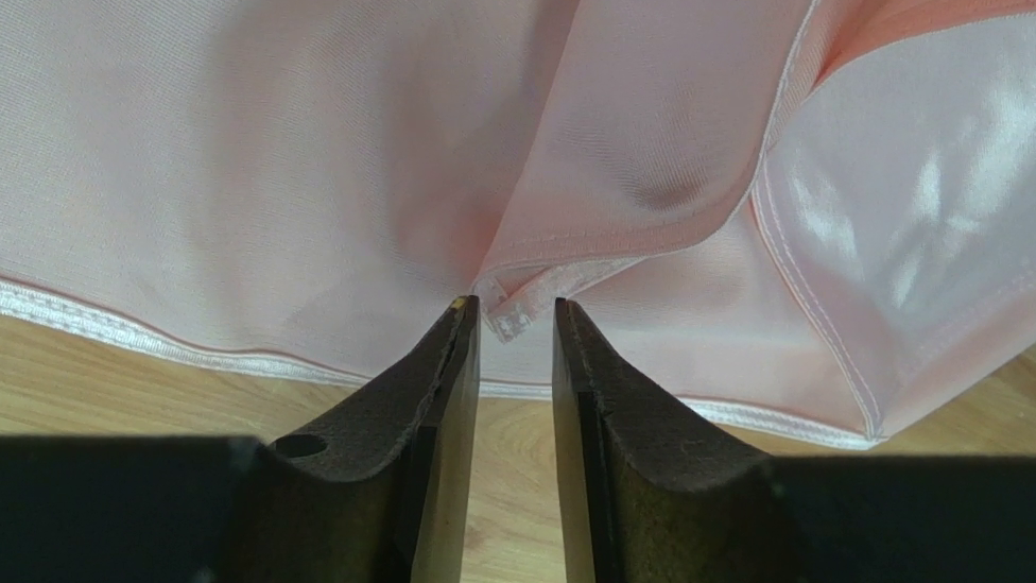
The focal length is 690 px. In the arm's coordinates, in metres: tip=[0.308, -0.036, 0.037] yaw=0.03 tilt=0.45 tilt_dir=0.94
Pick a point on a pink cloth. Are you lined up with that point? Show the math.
Pink cloth: at (276, 90)
Going straight down, the gripper lands at: (487, 254)
Error right in the picture ≈ -0.043 m
Error up in the picture ≈ 0.045 m
Picture right, in the arm's axes = (cos(yaw), sin(yaw)) = (cos(0.03), sin(0.03)) = (1.000, 0.030)
Picture up, in the arm's axes = (-sin(yaw), cos(yaw)) = (-0.030, 1.000)
Move = error right × picture right + error up × picture up = -0.043 × (1.000, 0.030) + 0.045 × (-0.030, 1.000) = (-0.044, 0.044) m
New position = tip + move = (0.308, -0.036) + (-0.044, 0.044) = (0.264, 0.008) m
Length of the move = √((-0.044)² + 0.044²) = 0.062 m
Lined up (within 0.02 m)? 0.062 ≥ 0.02, so no
